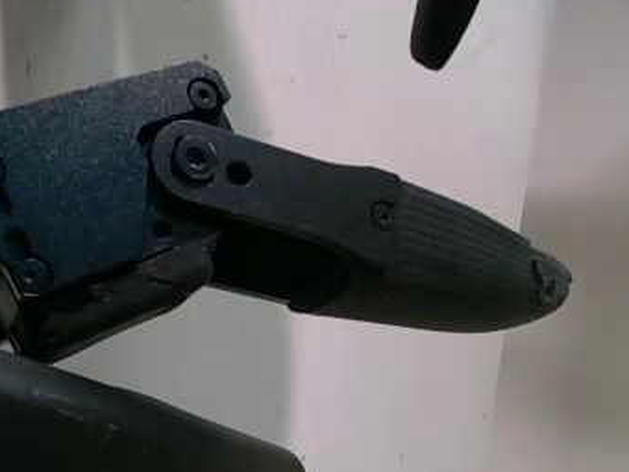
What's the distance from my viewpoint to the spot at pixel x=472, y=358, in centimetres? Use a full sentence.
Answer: Seen from the camera, the spot at pixel x=472, y=358 lies at a depth of 62.9 centimeters.
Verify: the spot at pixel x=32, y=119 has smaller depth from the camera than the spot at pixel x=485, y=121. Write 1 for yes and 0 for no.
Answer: 1
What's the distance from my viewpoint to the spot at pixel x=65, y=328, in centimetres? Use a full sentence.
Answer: The spot at pixel x=65, y=328 is at a depth of 7.9 centimeters.
